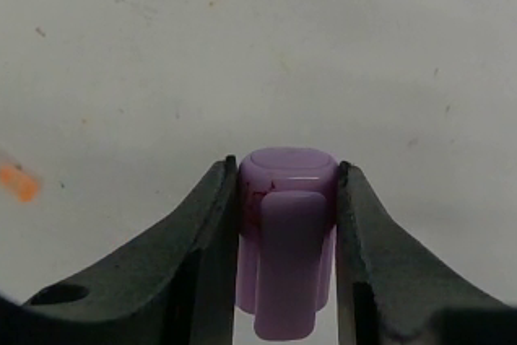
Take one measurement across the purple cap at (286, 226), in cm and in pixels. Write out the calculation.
True size ≈ 4.5 cm
Edge pixels: (284, 339), (289, 149)
Apparent size = √((289 − 284)² + (339 − 149)²) = 190 px
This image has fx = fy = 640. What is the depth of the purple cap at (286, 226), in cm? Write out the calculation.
Distance = focal length × true size ÷ apparent size = 640 × 4.5 ÷ 190 = 15.2 cm
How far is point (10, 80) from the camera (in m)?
0.345
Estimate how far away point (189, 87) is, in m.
0.408
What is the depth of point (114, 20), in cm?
37.7
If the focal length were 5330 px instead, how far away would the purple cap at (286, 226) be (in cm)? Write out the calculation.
Distance = focal length × true size ÷ apparent size = 5330 × 4.5 ÷ 190 = 126.2 cm
